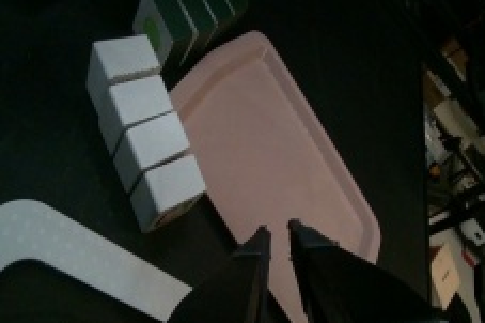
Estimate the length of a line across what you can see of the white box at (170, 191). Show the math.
Physical span ≈ 4.6 cm
Opposite edges: (132, 207), (202, 179)
Span in pixels = sqrt((202 - 132)^2 + (207 - 179)^2) = 75 px
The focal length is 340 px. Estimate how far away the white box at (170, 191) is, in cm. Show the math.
Distance from the camera = focal length * physical span / span in pixels = 340 * 4.6 / 75 = 20.9 cm
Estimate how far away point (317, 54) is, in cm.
38.1
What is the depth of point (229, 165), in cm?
27.0
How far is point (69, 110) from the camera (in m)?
0.207
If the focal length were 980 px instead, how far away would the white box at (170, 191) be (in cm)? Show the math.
Distance from the camera = focal length * physical span / span in pixels = 980 * 4.6 / 75 = 60.1 cm
